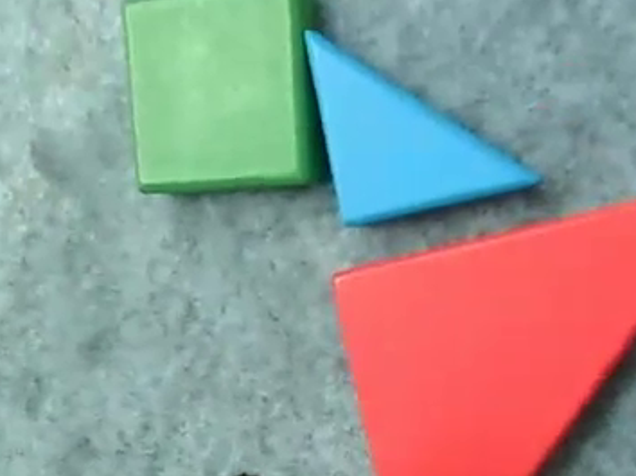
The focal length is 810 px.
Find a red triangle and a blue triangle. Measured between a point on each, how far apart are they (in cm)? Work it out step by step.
Red triangle: pixel (500, 356), depth ≈ 13.6 cm
Blue triangle: pixel (392, 139), depth ≈ 13.8 cm
Difference in the image plane ≈ 4.1 cm
Depth difference = 13.8 - 13.6 = 0.2 cm
Straight-line distance = √(difference in the image plane² + depth difference²) = √(4.1² + 0.2²) = 4.1 cm
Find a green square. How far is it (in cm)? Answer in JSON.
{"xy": [218, 87], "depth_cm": 15.0}
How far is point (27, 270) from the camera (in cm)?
18.4
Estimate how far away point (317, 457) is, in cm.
16.3
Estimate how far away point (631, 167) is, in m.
0.132
